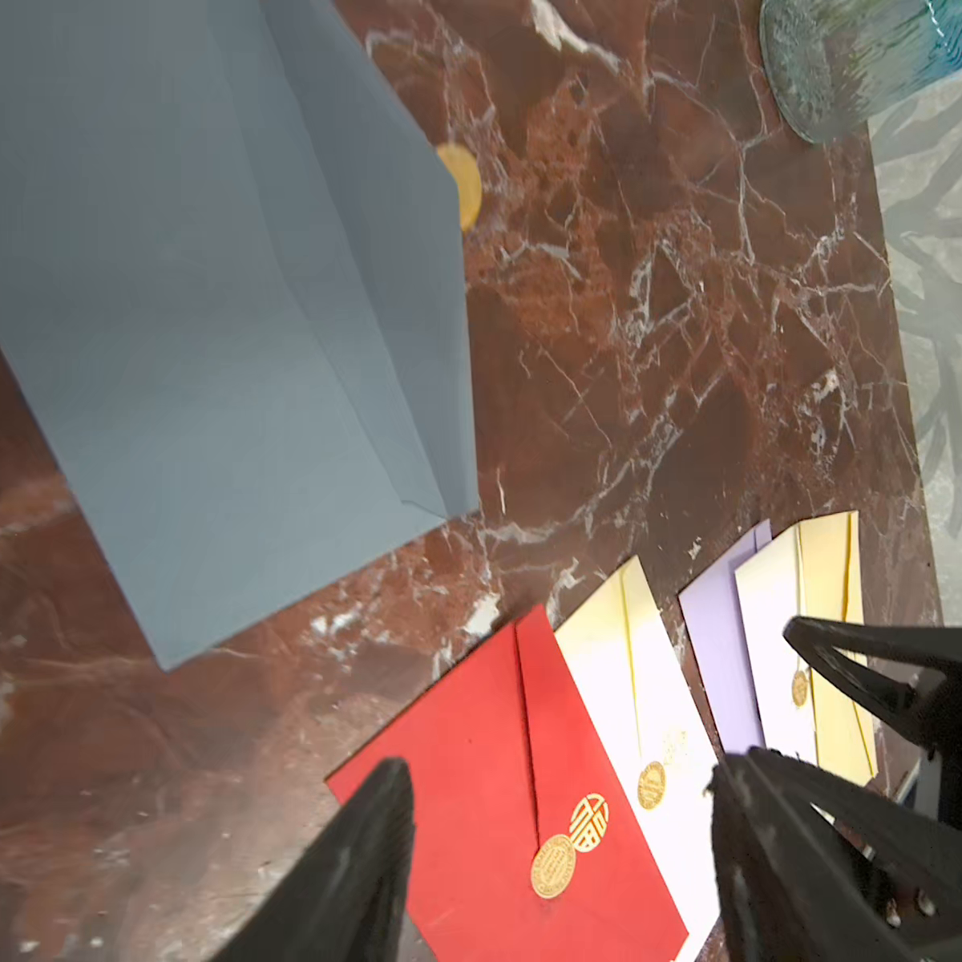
Operator: How far laterally do the gripper fingers have to travel to be aligned with the cream envelope seen at (798,575)?
Robot: right 185 millimeters
Operator: State the lateral offset of the gold seal seen at (552,870) with respect to the gripper tips.
Robot: left 5 millimeters
Operator: Say whether I should move up or down, in my camera's view, to point at the gold seal seen at (552,870).
Robot: down
Operator: At what distance from the camera does the gold seal seen at (552,870) appear?
Robot: about 263 millimeters
Operator: What forward advance puts the fingertips level with the cream envelope seen at (798,575)?
Robot: about 281 millimeters
